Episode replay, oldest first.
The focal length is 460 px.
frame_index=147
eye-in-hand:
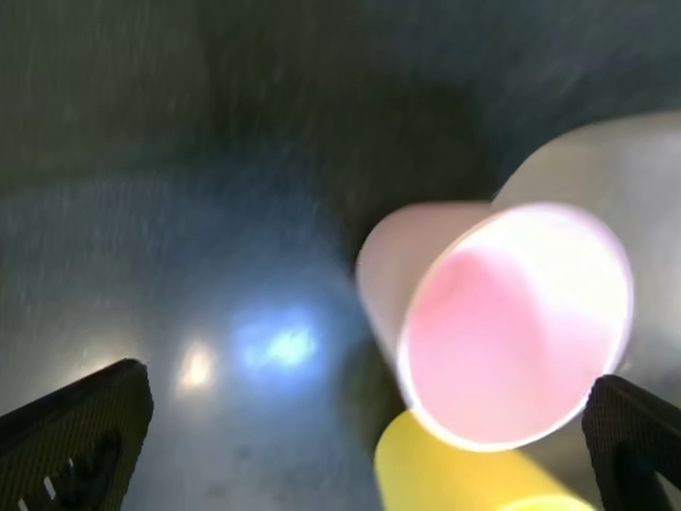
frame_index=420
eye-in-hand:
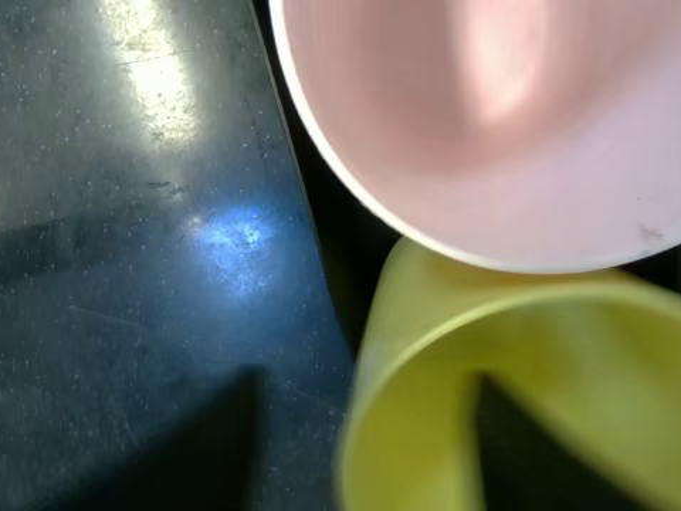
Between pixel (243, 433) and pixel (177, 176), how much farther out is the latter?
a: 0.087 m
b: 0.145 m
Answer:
a
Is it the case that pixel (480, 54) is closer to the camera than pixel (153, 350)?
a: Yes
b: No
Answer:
a
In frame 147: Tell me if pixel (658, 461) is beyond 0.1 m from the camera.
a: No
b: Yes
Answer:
a
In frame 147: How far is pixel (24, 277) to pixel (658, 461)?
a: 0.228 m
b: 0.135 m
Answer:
a
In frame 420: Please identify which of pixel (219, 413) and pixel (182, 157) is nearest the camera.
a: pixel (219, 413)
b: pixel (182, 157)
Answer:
a
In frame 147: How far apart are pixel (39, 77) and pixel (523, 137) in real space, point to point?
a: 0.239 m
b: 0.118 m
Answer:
a
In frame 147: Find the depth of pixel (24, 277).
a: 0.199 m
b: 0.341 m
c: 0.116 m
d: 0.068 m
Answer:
a
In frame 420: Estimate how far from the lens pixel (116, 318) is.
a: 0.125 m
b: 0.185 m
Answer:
b
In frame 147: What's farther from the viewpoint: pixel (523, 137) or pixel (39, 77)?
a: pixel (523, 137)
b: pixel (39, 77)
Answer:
a
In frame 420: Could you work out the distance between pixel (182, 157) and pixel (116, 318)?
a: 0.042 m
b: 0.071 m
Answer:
b
